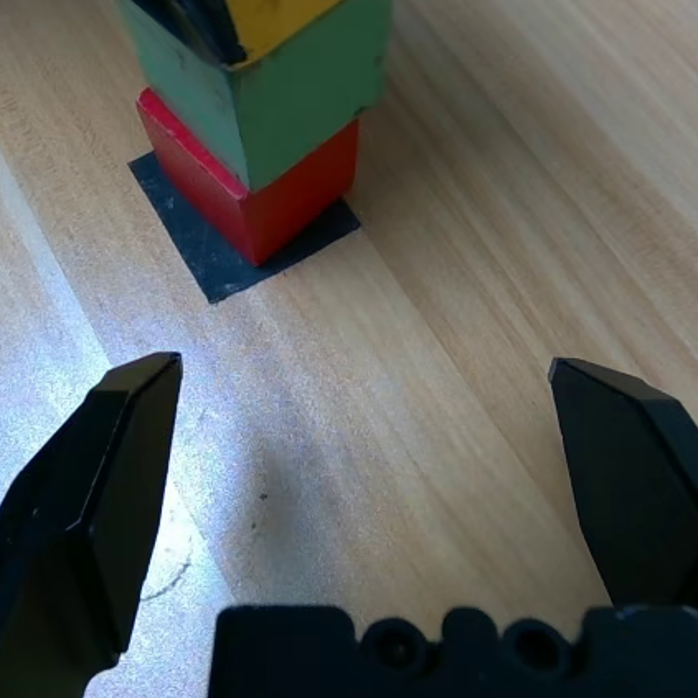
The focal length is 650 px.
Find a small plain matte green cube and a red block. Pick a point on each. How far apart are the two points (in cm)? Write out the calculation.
Small plain matte green cube: at (263, 114), depth ≈ 12.8 cm
Red block: at (259, 221), depth ≈ 16.4 cm
Gap in the image plane ≈ 1.5 cm
Depth gap = 16.4 − 12.8 = 3.6 cm
Total distance = √(gap in the image plane² + depth gap²) = √(1.5² + 3.6²) = 3.9 cm
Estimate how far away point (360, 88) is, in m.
0.14
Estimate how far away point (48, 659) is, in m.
0.08
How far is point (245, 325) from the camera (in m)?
0.18
